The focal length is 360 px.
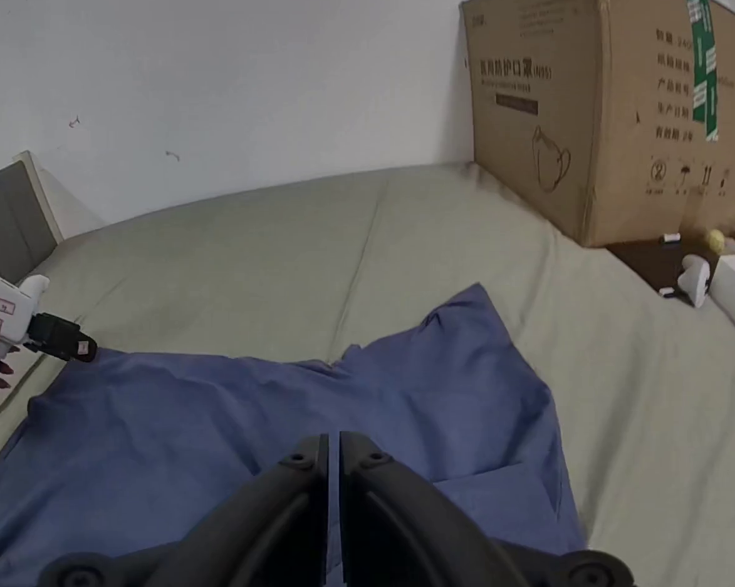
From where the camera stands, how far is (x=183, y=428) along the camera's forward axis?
300 millimetres

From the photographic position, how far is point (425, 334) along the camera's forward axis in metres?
0.381

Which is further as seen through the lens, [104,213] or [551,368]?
[104,213]

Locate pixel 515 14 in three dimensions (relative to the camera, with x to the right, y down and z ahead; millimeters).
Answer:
(326, -574, 554)

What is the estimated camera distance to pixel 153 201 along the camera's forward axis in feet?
3.328

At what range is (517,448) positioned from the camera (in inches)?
10.12

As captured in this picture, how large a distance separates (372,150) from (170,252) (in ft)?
2.119

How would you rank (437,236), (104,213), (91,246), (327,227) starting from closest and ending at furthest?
(437,236)
(327,227)
(91,246)
(104,213)

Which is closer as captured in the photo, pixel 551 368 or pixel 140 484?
pixel 140 484

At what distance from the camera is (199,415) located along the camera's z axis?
0.313m

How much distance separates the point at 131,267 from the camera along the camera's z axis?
66.0 centimetres

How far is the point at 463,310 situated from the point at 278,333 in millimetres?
225

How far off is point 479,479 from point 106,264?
879 millimetres

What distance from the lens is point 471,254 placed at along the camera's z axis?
54.7 centimetres

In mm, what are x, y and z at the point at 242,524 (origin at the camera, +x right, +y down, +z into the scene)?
(-25, 48, 61)

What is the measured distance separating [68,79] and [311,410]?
1282 millimetres

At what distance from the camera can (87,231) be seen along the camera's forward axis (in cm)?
102.5

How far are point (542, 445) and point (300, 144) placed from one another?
98.0 cm

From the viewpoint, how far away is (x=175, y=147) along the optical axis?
0.930 metres

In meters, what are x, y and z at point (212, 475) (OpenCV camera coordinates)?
(-0.130, 0.159, 0.261)

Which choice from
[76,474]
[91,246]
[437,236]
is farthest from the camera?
[91,246]

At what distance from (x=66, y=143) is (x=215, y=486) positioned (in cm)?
126.8

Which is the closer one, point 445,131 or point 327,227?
point 327,227
